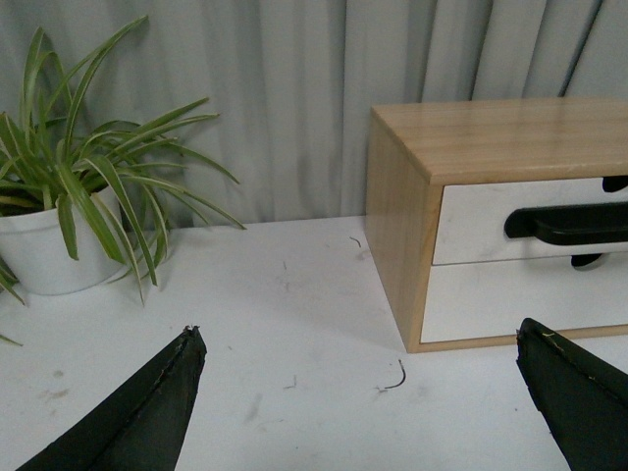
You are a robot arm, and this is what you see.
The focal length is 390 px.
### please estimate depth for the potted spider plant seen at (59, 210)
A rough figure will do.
44cm

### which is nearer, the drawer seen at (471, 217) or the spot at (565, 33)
the drawer seen at (471, 217)

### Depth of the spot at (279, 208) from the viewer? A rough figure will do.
65cm

